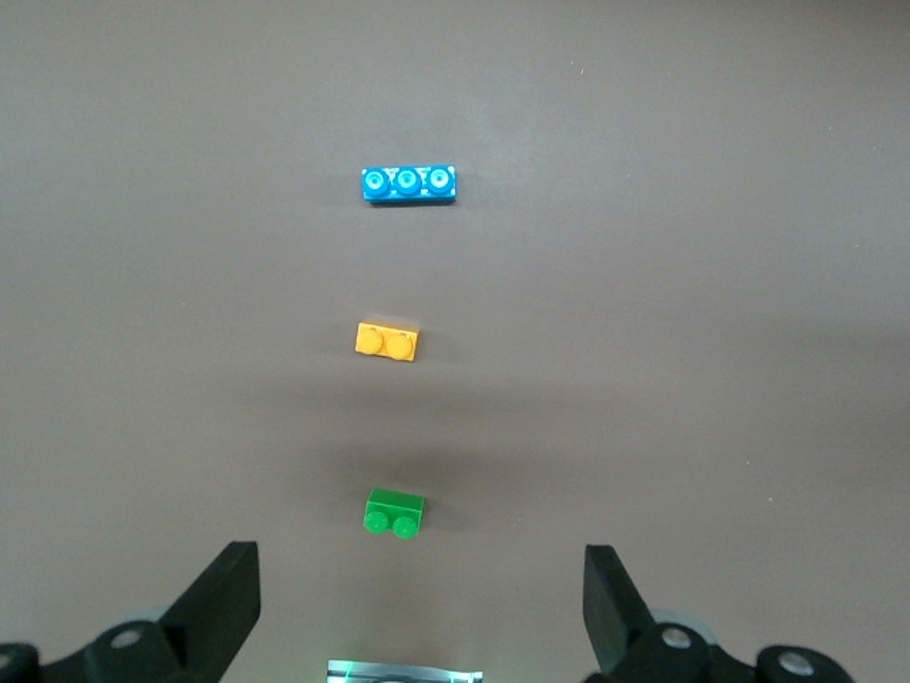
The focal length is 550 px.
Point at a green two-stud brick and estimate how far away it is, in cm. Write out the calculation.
Pixel: (394, 514)
Opposite edges: (366, 509), (420, 518)
Apparent span = √((420 − 366)² + (518 − 509)²) = 55 px
Physical span ≈ 6.2 cm
Distance = focal length × physical span / apparent span = 550 × 6.2 / 55 = 62.0 cm
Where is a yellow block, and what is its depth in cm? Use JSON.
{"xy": [387, 343], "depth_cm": 57.6}
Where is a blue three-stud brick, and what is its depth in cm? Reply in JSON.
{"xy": [408, 184], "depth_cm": 54.7}
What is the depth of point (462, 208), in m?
0.595
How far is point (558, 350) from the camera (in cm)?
62.3
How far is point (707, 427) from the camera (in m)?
0.639
